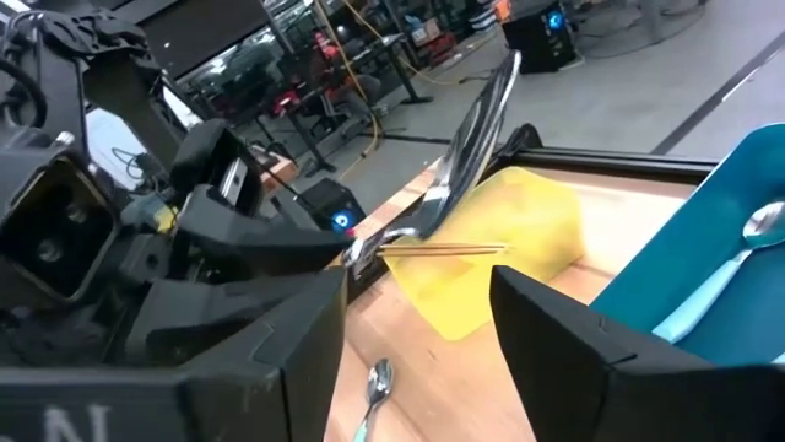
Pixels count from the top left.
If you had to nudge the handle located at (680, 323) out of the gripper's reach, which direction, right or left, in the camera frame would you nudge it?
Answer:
right
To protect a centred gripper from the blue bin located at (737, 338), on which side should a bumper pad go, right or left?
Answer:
right
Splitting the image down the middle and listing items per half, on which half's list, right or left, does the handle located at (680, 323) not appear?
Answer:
left
